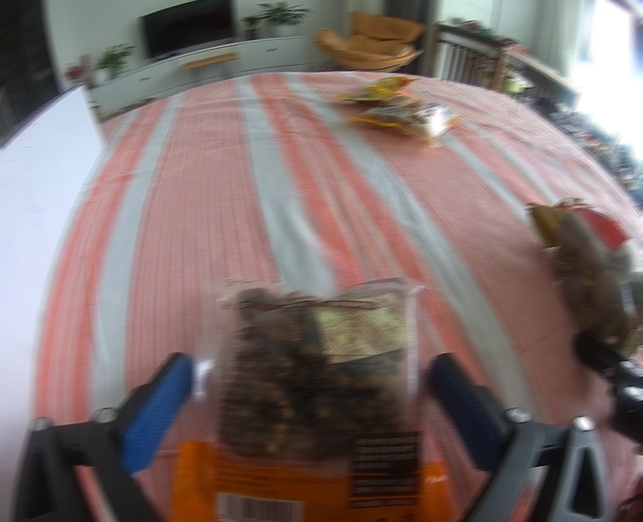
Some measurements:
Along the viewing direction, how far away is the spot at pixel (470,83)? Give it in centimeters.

159.4 cm.

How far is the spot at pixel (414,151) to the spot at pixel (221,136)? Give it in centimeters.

18.6 cm.

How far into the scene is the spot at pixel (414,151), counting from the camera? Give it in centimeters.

23.4 cm.

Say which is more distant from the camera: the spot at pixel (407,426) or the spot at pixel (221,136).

The spot at pixel (221,136).

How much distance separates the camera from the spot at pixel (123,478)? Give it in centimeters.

3.4 cm.

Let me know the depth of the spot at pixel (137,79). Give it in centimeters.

170.0 cm.

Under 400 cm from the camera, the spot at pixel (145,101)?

Yes.

